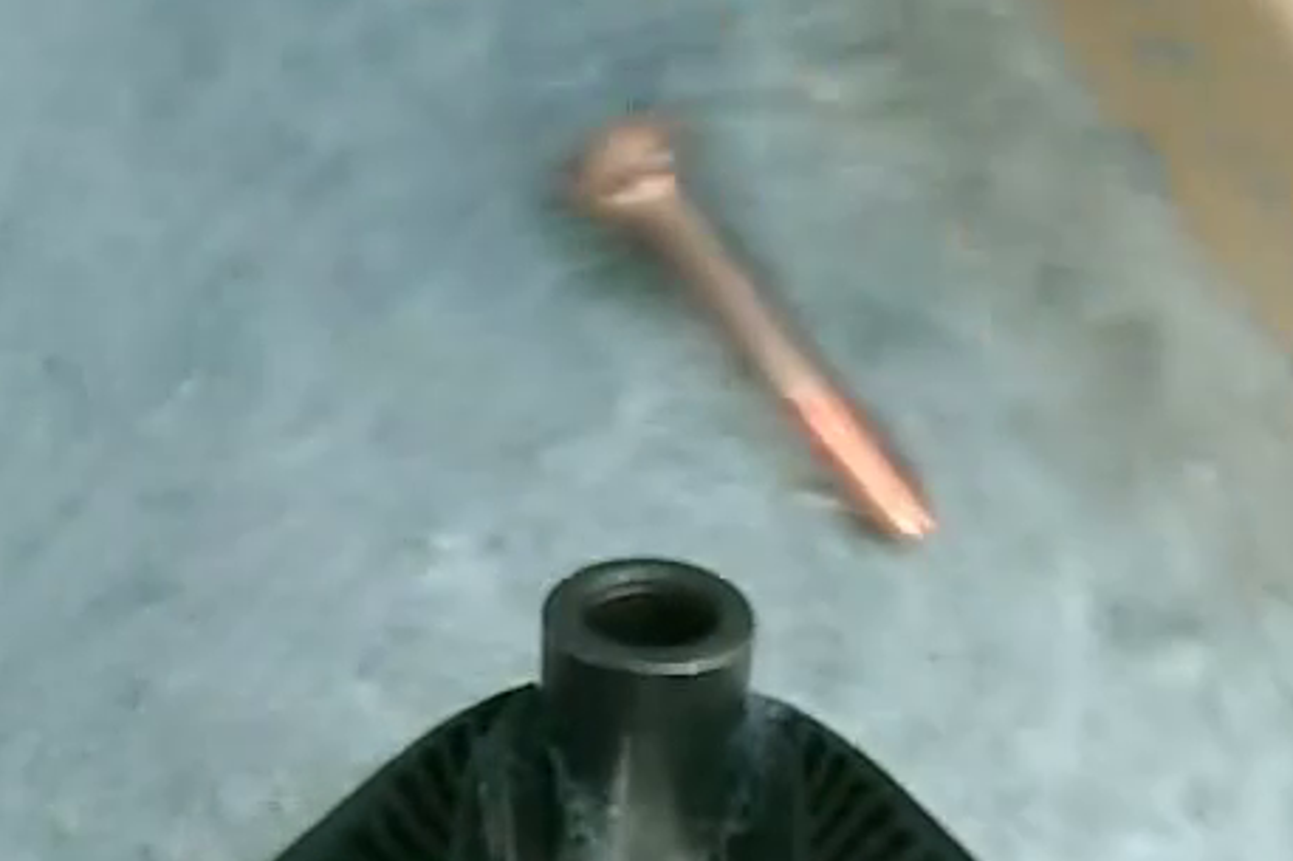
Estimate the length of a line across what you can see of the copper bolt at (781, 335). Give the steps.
Actual span ≈ 6.5 cm
Edges: (596, 137), (908, 471)
Apparent span = √((908 − 596)² + (471 − 137)²) = 457 px
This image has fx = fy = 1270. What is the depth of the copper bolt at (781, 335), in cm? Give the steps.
Distance from the camera = focal length × actual span / apparent span = 1270 × 6.5 / 457 = 18.1 cm
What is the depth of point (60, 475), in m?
0.187
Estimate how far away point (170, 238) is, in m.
0.184
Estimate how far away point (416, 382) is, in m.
0.187
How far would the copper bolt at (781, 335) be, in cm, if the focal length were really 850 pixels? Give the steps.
Distance from the camera = focal length × actual span / apparent span = 850 × 6.5 / 457 = 12.1 cm
